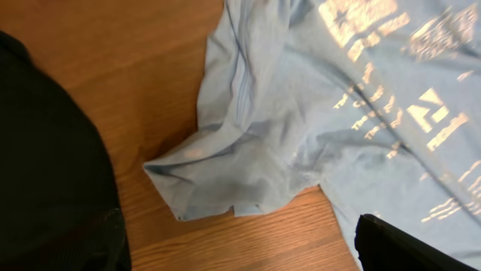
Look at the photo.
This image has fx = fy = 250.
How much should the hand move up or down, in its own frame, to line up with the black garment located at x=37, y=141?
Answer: Down by 5.2 cm.
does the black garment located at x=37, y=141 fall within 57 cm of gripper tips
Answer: Yes.
